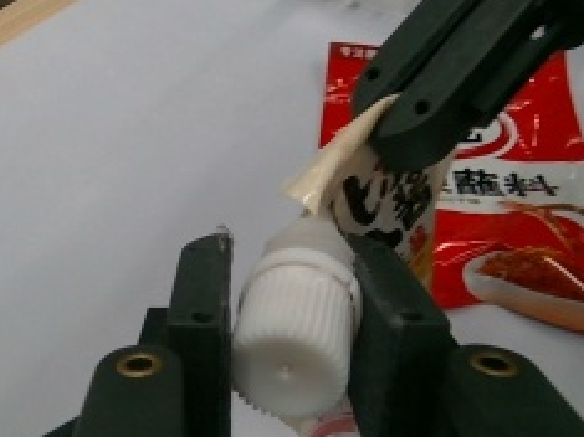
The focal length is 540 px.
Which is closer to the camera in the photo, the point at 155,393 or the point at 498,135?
the point at 155,393

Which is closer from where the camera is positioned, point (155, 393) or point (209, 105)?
point (155, 393)

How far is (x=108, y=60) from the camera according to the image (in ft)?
1.348

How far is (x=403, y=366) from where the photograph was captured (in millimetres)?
76

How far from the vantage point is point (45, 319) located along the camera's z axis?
0.842ft

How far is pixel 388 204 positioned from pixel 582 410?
170 millimetres

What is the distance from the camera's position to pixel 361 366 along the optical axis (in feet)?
0.283

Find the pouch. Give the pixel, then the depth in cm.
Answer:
(383,204), 13.6 cm

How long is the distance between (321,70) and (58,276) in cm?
24.3

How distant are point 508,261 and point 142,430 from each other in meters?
0.242

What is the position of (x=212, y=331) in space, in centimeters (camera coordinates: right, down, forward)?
(-1.1, 1.6, 7.5)

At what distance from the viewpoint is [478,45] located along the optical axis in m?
0.114

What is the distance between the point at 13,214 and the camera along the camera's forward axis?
0.301 meters

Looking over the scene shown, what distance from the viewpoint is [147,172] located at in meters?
0.330

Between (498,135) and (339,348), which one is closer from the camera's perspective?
(339,348)

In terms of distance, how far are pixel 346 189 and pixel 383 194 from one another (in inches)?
0.75

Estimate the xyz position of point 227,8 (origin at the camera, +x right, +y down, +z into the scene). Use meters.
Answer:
(-0.057, -0.180, 0.469)

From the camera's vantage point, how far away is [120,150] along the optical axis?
34.2 cm
